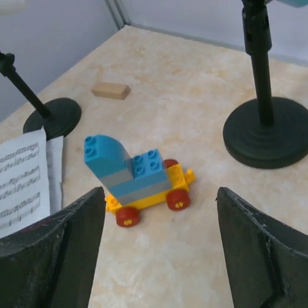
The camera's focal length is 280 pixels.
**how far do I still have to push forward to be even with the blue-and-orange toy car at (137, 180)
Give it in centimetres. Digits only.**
9.0

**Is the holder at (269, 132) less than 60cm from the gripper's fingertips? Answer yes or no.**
yes

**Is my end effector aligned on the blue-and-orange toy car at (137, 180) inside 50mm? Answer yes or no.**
no

